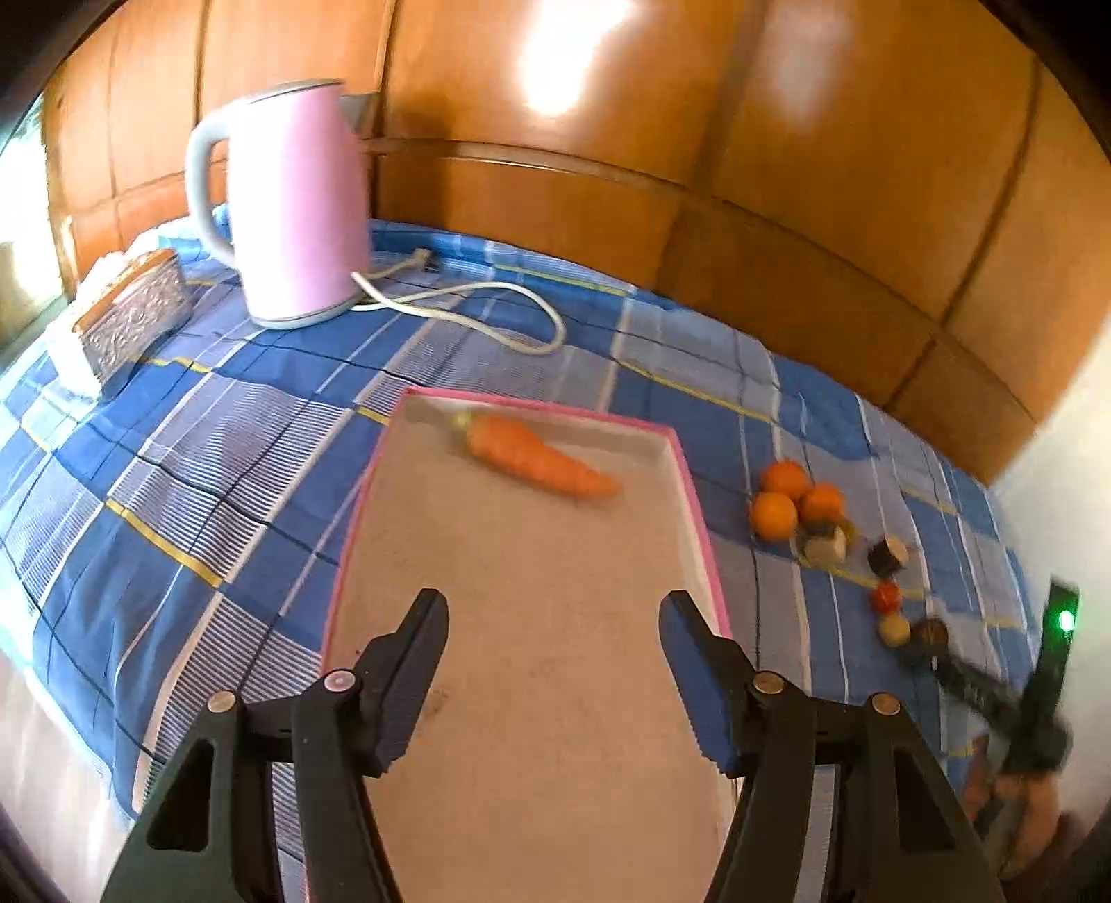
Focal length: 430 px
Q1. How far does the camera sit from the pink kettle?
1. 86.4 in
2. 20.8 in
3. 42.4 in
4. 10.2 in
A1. 4

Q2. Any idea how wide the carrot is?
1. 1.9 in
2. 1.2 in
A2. 2

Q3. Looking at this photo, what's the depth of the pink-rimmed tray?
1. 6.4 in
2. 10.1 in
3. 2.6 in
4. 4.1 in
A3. 2

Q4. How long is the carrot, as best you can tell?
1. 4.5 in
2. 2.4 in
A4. 1

